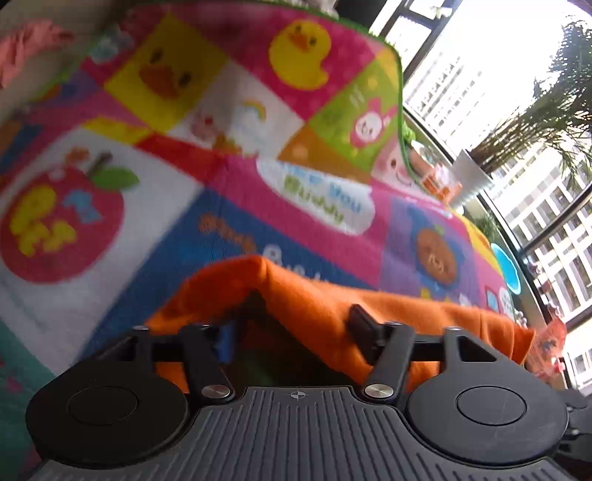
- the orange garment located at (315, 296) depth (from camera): 0.133m
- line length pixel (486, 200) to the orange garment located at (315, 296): 2.096m
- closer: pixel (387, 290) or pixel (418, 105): pixel (387, 290)
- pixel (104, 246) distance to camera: 0.168m
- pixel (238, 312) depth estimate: 0.125m
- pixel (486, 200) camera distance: 1.660m
